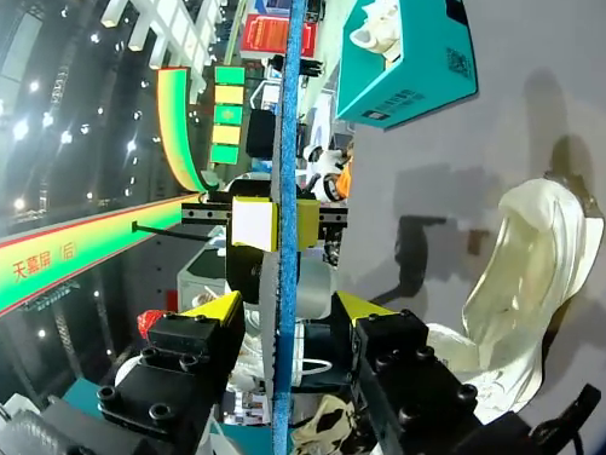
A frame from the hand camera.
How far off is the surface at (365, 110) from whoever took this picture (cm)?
50.2 centimeters
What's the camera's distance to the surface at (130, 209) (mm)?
6078 millimeters
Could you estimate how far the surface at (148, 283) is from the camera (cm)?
689.0 centimeters
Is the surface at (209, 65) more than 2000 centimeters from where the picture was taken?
No
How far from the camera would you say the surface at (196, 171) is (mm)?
7659 millimeters
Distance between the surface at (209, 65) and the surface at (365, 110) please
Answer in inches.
338.1 inches
